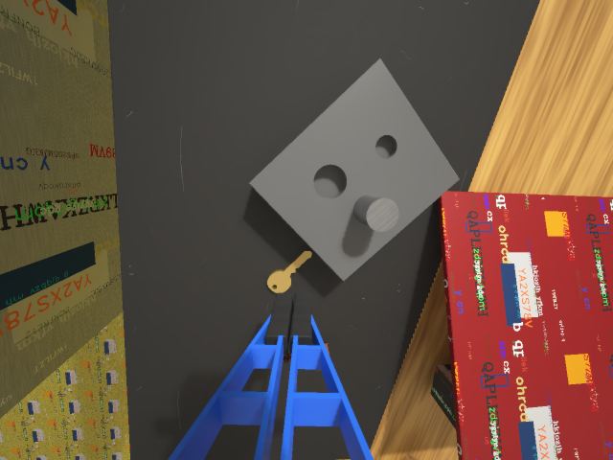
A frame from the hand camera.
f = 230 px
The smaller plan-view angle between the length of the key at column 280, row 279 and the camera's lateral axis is 44°.
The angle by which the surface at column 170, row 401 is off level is 0°.
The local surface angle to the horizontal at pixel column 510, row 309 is 21°.
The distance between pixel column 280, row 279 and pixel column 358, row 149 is 4.6 inches.
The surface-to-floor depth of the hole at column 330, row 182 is 0.4 inches.
